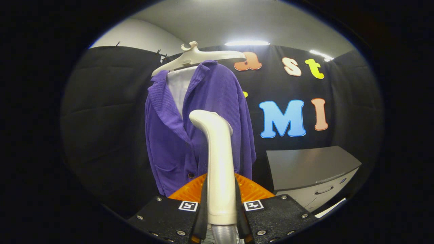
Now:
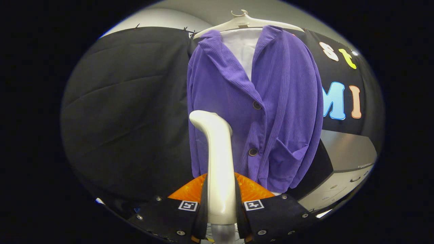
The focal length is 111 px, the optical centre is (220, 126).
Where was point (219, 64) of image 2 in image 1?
[160, 110]
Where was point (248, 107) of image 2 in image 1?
[180, 143]
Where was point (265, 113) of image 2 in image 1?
[192, 149]
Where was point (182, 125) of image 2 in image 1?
hidden
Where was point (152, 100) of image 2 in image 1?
[124, 126]
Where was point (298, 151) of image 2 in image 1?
hidden
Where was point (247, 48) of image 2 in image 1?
[183, 91]
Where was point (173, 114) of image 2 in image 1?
[142, 140]
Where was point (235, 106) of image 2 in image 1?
[173, 142]
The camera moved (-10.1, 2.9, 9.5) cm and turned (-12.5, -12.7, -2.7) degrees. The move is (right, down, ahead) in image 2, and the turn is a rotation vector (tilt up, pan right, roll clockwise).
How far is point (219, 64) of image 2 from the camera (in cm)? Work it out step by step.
In image 1: (160, 110)
Lens distortion: too large to triangulate
Depth by eye ≈ 20.5 cm
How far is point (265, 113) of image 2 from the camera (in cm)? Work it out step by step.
In image 1: (192, 149)
Lens distortion: too large to triangulate
Depth by eye ≈ 20.3 cm
